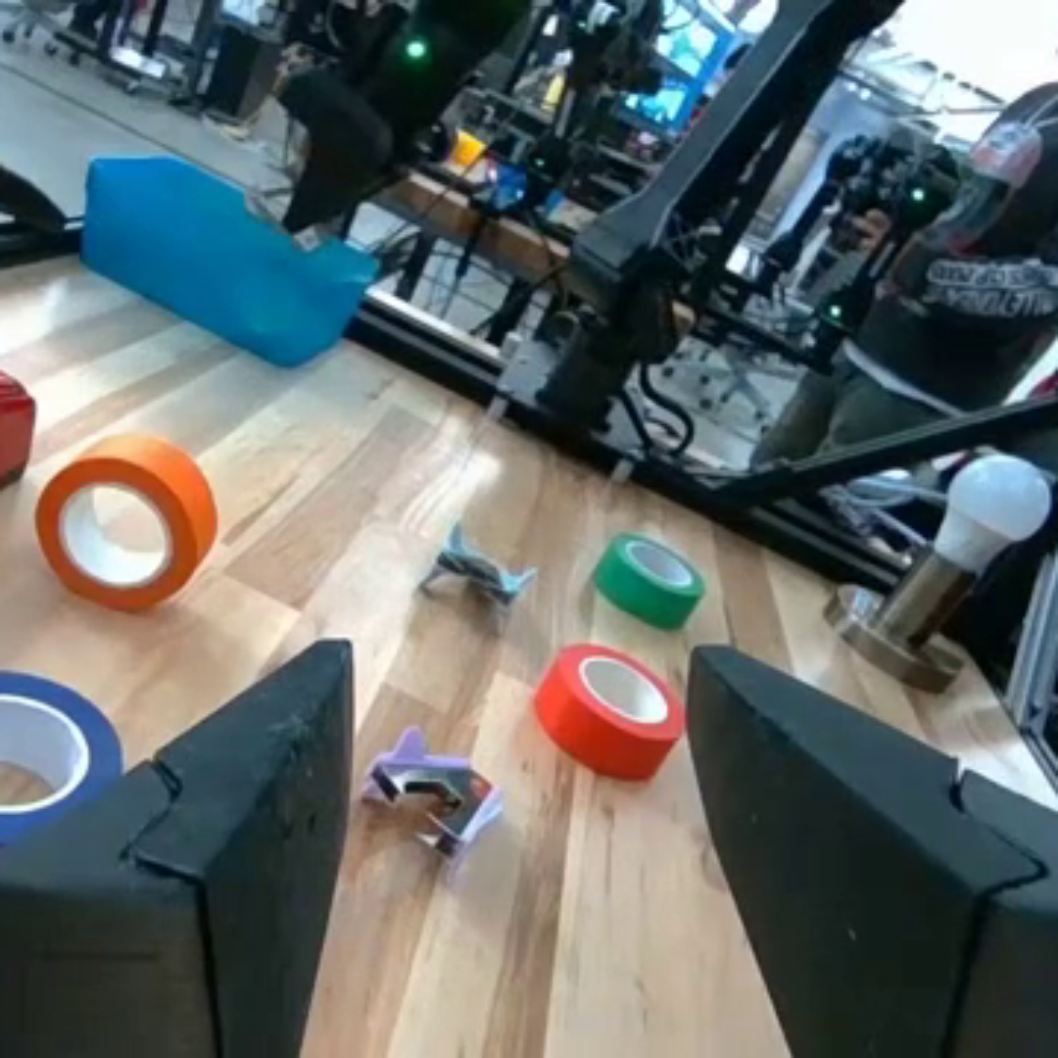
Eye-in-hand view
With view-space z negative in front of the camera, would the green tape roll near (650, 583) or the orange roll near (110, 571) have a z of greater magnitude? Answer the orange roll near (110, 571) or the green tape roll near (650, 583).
the green tape roll
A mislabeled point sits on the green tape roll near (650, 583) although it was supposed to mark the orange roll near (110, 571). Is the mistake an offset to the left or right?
right
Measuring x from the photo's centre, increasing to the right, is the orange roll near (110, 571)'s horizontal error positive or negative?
negative
